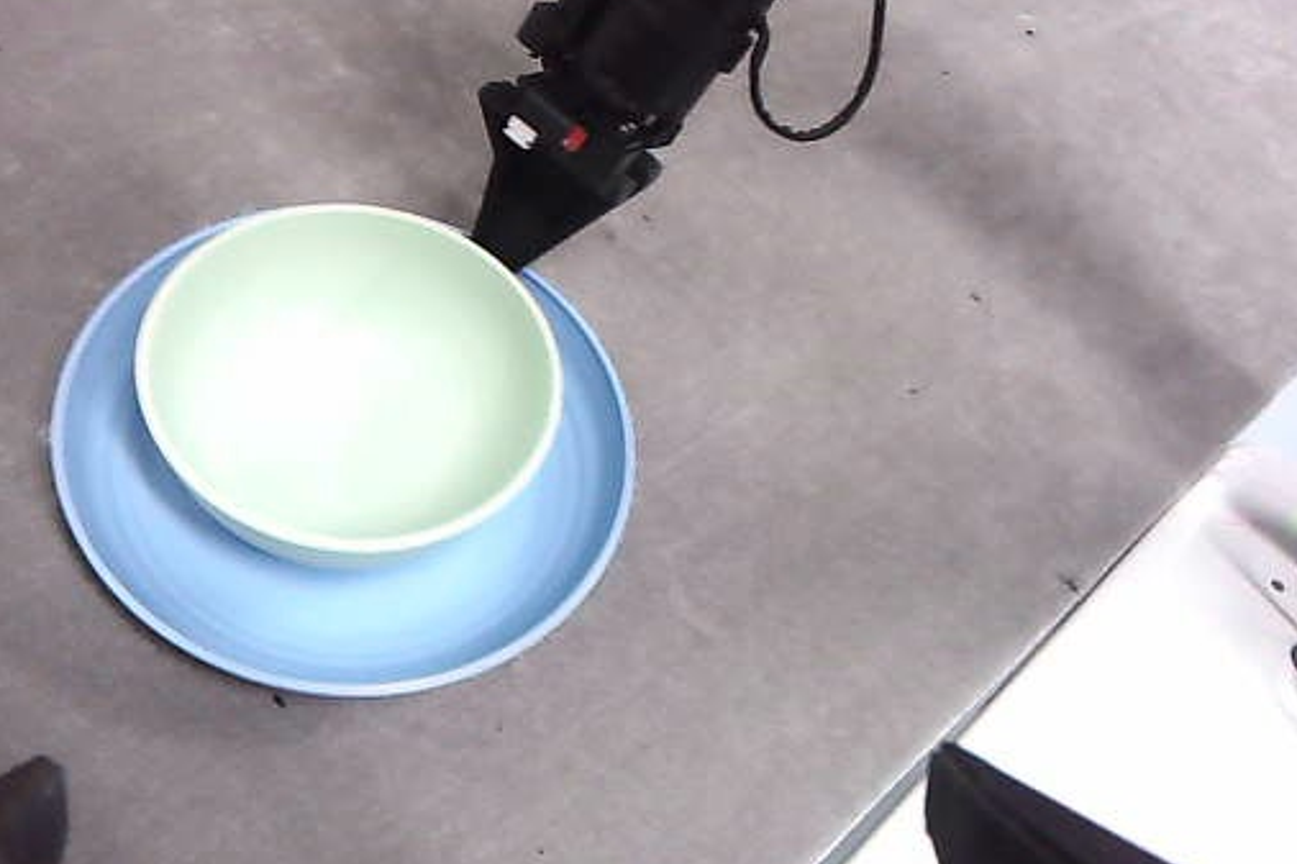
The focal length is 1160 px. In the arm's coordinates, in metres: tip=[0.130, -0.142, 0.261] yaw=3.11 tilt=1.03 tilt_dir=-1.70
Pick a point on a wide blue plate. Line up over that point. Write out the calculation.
Wide blue plate: at (431, 619)
Spot straight below the gripper: below the picture
Error right in the picture: about 0.011 m
Error up in the picture: about 0.164 m
Picture right, in the arm's axes = (cos(yaw), sin(yaw)) = (cos(3.11), sin(3.11)) = (-1.000, 0.032)
Picture up, in the arm's axes = (-sin(yaw), cos(yaw)) = (-0.032, -1.000)
Move = error right * picture right + error up * picture up = 0.011 * (-1.000, 0.032) + 0.164 * (-0.032, -1.000) = (-0.016, -0.164) m
Goal = tip + move = (0.130, -0.142) + (-0.016, -0.164) = (0.114, -0.306) m
Length of the move = sqrt((-0.016)^2 + (-0.164)^2) = 0.165 m
Lined up to begin with (within 0.02 m)? 0.165 >= 0.02, so no
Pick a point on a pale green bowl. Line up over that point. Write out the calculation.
Pale green bowl: at (349, 375)
Spot straight below the gripper: below the picture
Error right in the picture: about -0.025 m
Error up in the picture: about 0.262 m
Picture right, in the arm's axes = (cos(yaw), sin(yaw)) = (cos(3.11), sin(3.11)) = (-1.000, 0.032)
Picture up, in the arm's axes = (-sin(yaw), cos(yaw)) = (-0.032, -1.000)
Move = error right * picture right + error up * picture up = -0.025 * (-1.000, 0.032) + 0.262 * (-0.032, -1.000) = (0.017, -0.263) m
Goal = tip + move = (0.130, -0.142) + (0.017, -0.263) = (0.147, -0.405) m
Length of the move = sqrt(0.017^2 + (-0.263)^2) = 0.264 m
Lined up to begin with (within 0.02 m)? 0.264 >= 0.02, so no
